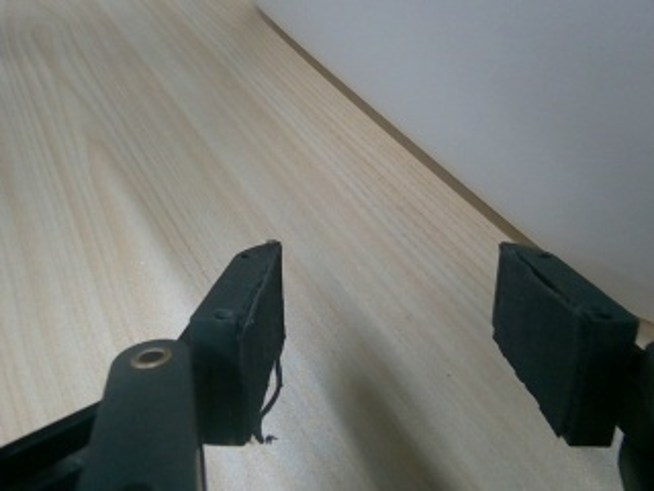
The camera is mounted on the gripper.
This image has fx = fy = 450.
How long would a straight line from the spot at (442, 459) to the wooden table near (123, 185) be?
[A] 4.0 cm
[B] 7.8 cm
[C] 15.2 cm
C
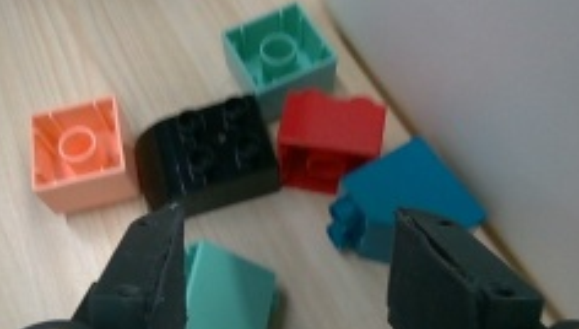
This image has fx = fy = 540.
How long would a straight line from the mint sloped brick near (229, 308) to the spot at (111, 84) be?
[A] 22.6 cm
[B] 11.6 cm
B
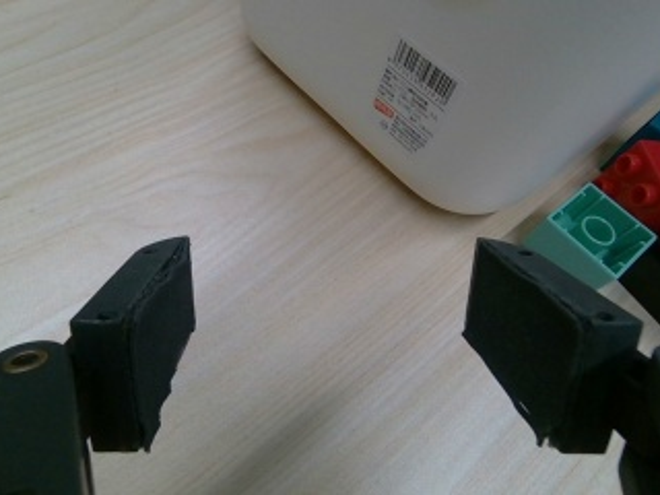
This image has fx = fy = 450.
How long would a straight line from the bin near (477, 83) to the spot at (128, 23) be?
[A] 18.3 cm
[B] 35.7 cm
A
